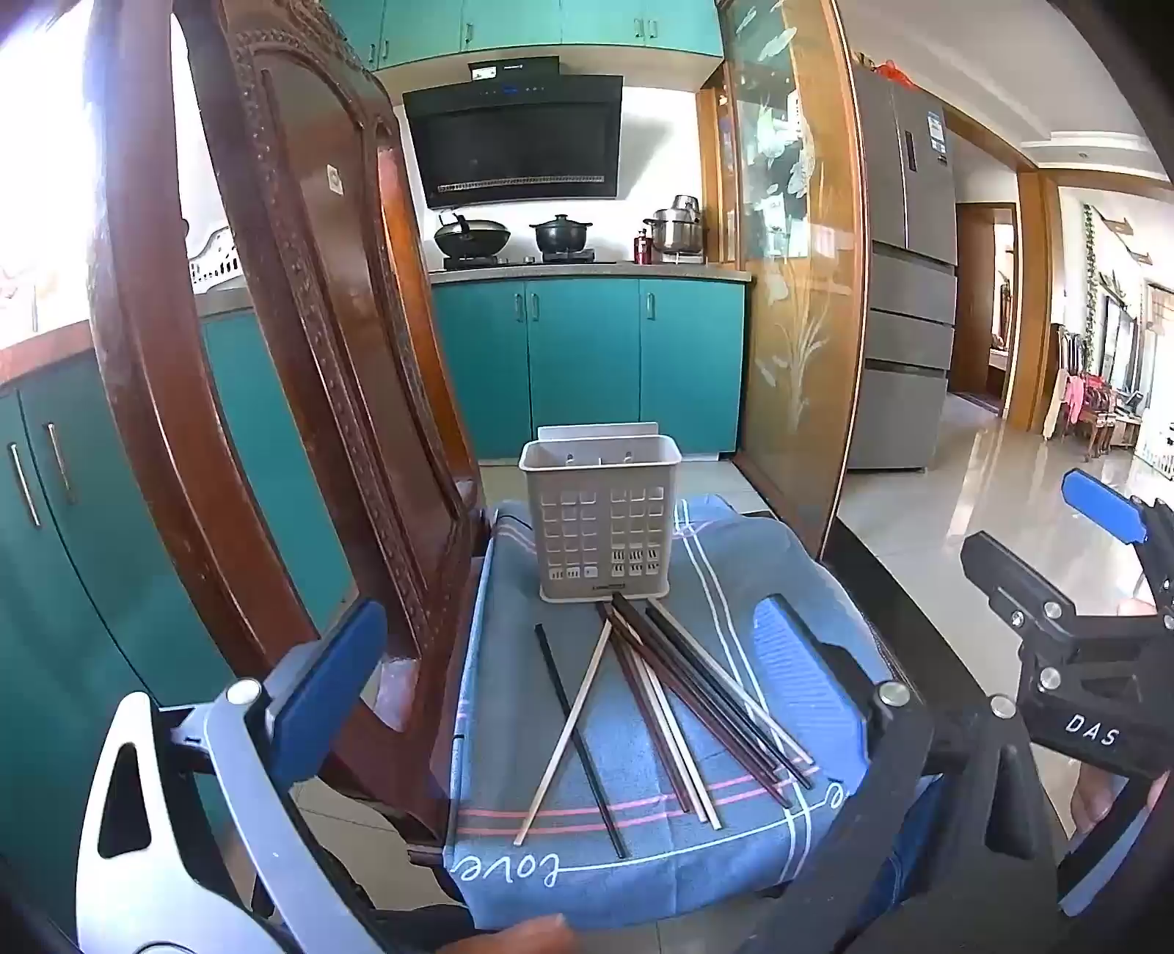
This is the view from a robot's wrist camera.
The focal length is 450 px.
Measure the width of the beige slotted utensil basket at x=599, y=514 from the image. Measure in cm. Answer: It measures about 13.4 cm.
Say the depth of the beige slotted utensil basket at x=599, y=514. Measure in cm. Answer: The camera is 41.3 cm from the beige slotted utensil basket at x=599, y=514.
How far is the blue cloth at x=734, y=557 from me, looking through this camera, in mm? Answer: Close to 486 mm.
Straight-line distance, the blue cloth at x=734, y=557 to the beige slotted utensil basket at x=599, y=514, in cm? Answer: Approximately 18.7 cm.
